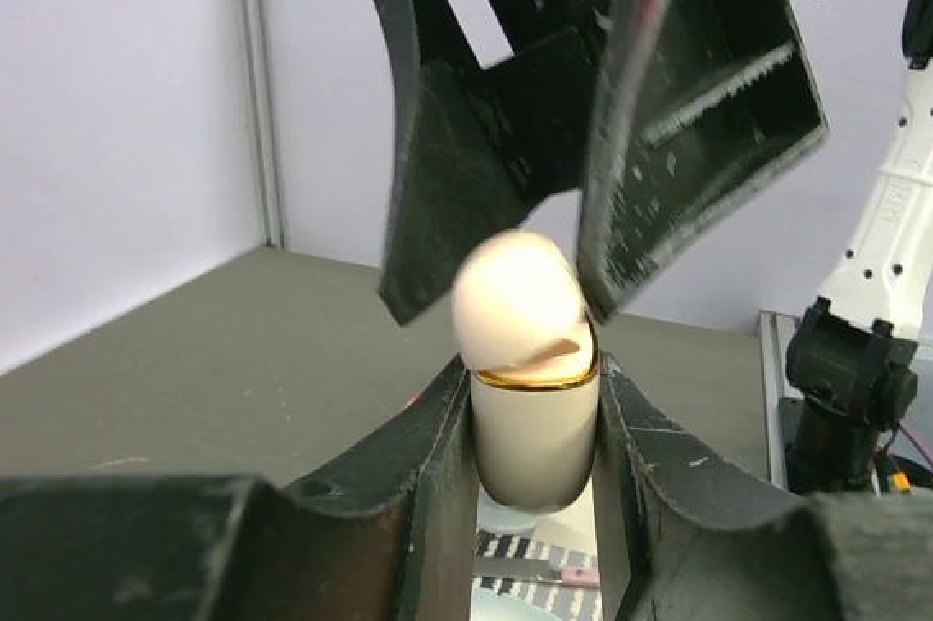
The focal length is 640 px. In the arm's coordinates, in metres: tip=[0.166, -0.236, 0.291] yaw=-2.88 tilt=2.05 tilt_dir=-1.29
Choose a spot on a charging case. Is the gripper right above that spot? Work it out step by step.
Charging case: pixel (532, 417)
Where the gripper would land: below the picture
Error right in the picture: about -0.001 m
Error up in the picture: about -0.037 m (measured in the arm's xy plane; from this camera angle, the point appears above the landing spot)
Picture right, in the arm's axes = (cos(yaw), sin(yaw)) = (cos(-2.88), sin(-2.88)) = (-0.966, -0.259)
Picture up, in the arm's axes = (-sin(yaw), cos(yaw)) = (0.259, -0.966)
Move = error right * picture right + error up * picture up = -0.001 * (-0.966, -0.259) + (-0.037) * (0.259, -0.966) = (-0.009, 0.036) m
Target = tip + move = (0.166, -0.236) + (-0.009, 0.036) = (0.157, -0.200) m
Length of the move = sqrt((-0.009)^2 + 0.036^2) = 0.037 m
Lined up (within 0.02 m)? 0.037 >= 0.02, so no
